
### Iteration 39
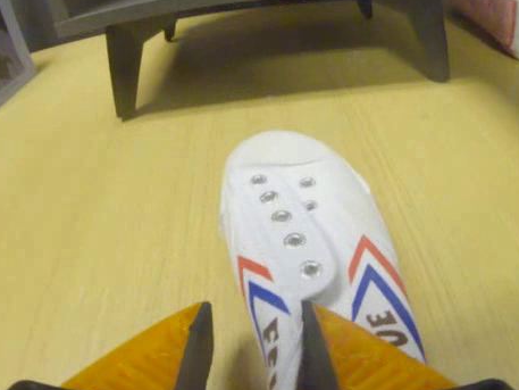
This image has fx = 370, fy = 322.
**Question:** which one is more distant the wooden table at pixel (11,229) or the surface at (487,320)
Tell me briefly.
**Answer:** I'd go with the wooden table at pixel (11,229).

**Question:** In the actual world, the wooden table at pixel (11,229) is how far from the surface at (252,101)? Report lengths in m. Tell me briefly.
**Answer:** Close to 0.259 m.


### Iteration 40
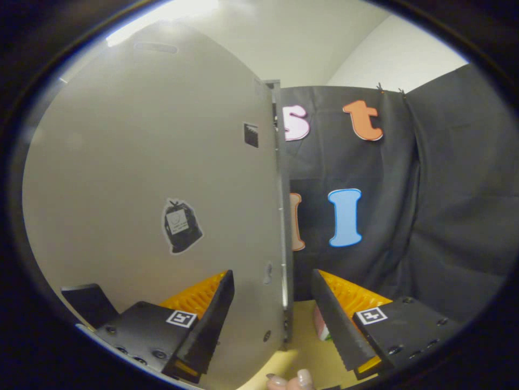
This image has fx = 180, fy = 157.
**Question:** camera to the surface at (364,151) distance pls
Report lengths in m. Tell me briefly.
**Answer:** About 0.741 m from the camera.


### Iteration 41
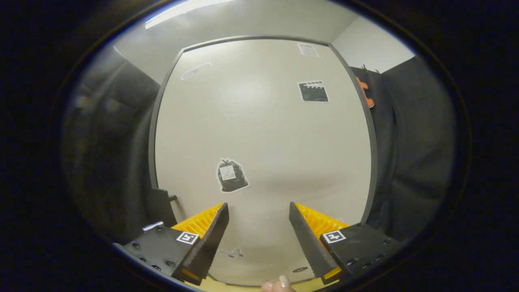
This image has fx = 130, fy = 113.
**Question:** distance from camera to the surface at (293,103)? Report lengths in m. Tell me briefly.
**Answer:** Roughly 0.181 m.

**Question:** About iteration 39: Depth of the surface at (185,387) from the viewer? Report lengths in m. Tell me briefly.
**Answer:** Depth: 0.094 m.

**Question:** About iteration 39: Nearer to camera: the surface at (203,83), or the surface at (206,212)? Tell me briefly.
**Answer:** The surface at (206,212), by the look of it.

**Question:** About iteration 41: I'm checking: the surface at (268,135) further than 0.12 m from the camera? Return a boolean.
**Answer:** True

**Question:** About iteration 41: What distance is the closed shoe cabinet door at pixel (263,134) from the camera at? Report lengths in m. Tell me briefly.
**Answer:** Looks like 0.180 m.

